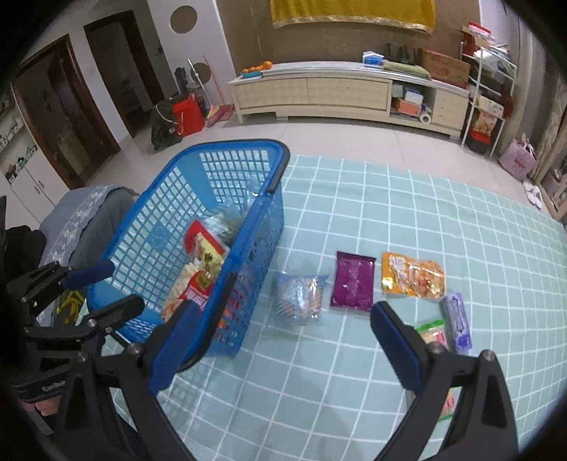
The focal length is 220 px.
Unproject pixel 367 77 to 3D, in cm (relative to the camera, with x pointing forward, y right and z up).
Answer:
(100.2, 51.2, 101.8)

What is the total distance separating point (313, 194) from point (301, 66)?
1312 millimetres

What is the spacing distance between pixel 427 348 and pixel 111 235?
2.597 feet

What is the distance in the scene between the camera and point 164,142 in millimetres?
1541

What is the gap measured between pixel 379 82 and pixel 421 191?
1.182 meters

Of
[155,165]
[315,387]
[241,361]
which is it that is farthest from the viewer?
[155,165]

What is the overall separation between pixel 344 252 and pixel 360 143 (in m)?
1.131

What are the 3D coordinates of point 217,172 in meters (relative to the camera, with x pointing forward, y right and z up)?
(0.303, -0.102, 0.102)

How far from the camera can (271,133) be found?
136.3 centimetres

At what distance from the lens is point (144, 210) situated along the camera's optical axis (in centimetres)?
23.7

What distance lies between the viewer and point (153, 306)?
258mm

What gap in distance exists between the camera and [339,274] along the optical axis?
0.869 feet

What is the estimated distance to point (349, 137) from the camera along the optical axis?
1.207 metres

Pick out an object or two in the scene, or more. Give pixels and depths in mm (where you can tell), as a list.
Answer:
- purple packet (353, 282): 255 mm
- shelf rack (489, 82)
- orange packet (413, 278): 241 mm
- long cabinet (337, 94): 1167 mm
- lilac bar (457, 323): 186 mm
- green-edged packet (434, 335): 192 mm

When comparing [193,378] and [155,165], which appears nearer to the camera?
[193,378]

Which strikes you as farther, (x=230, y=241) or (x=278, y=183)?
(x=230, y=241)

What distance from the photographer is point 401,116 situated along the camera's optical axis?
1.158 metres

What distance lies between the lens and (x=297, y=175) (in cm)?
39.2
